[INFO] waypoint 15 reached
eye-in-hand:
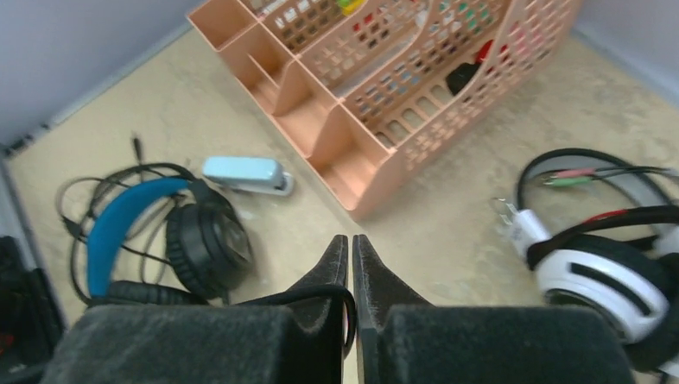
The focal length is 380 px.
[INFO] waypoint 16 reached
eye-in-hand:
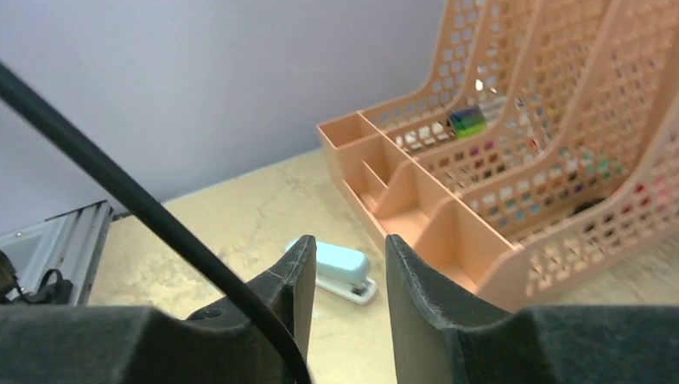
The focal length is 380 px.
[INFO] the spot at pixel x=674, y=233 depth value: 36 centimetres
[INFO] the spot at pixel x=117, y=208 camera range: 66 centimetres
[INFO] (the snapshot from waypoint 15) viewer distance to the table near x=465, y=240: 40 centimetres
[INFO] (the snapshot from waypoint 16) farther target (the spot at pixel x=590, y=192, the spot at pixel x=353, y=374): The spot at pixel x=590, y=192
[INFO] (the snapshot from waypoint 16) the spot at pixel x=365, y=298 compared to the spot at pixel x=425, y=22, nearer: The spot at pixel x=365, y=298
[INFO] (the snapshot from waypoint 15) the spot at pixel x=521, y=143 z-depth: 42 centimetres
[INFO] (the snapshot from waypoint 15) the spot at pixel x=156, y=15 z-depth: 62 centimetres
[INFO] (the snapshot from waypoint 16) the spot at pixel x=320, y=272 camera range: 38 centimetres
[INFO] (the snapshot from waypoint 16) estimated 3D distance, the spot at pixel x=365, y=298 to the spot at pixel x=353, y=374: 8 centimetres
